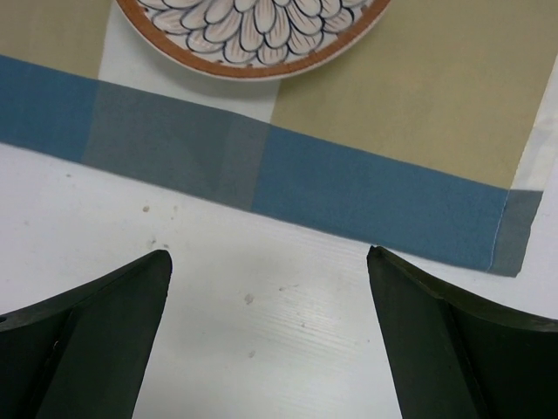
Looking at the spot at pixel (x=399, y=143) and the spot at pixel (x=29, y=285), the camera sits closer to the spot at pixel (x=399, y=143).
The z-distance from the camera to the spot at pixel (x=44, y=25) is 10.2 inches.
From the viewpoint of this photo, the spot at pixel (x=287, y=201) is 10.1 inches away.
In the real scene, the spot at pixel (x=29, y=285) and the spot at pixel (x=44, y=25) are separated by 8.2 inches, point to point.
